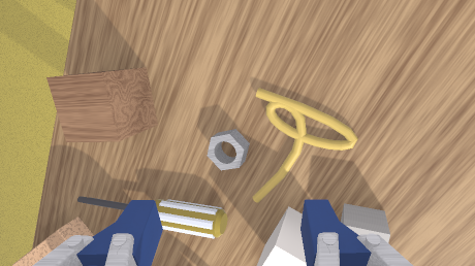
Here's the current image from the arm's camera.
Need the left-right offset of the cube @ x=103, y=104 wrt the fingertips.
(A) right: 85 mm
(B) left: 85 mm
(B) left: 85 mm

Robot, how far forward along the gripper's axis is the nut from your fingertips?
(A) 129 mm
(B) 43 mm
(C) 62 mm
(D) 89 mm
(D) 89 mm

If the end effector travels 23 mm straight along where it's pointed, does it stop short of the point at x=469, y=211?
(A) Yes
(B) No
(A) Yes

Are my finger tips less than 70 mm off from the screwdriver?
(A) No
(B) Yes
(A) No

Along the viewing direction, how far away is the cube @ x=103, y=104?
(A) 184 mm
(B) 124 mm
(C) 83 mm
(A) 184 mm

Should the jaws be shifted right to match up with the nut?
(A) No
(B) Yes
(A) No

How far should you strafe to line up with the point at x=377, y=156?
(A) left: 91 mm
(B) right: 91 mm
(B) right: 91 mm

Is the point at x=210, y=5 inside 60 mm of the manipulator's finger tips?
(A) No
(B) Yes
(A) No

